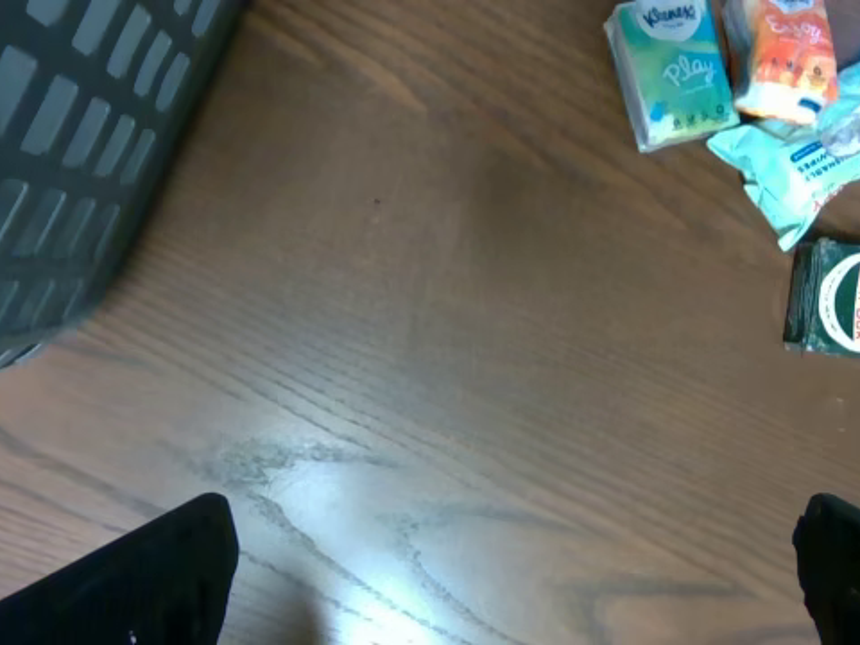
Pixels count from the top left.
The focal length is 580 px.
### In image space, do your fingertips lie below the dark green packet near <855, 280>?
yes

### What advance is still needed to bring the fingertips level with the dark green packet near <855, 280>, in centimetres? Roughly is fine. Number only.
23

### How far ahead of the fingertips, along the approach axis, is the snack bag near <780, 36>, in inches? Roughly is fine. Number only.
10

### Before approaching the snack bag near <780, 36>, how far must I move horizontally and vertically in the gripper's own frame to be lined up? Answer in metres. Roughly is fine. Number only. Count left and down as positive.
(-0.14, -0.07)

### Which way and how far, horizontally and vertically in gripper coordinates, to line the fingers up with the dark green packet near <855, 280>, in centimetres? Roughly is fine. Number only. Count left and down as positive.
(-19, 5)

